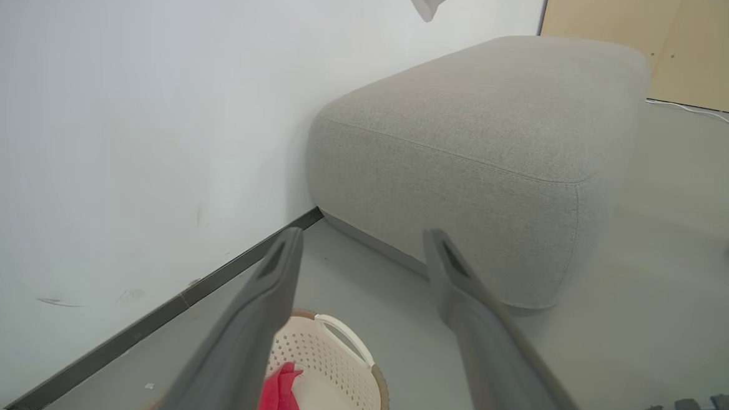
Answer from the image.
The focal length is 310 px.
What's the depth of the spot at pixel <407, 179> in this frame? 19.7 in
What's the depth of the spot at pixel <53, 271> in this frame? 18.0 in
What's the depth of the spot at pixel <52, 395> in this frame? 20.0 in
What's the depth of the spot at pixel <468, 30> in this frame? 40.9 in
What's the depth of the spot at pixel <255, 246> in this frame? 29.0 in
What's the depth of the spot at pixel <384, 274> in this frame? 27.4 in
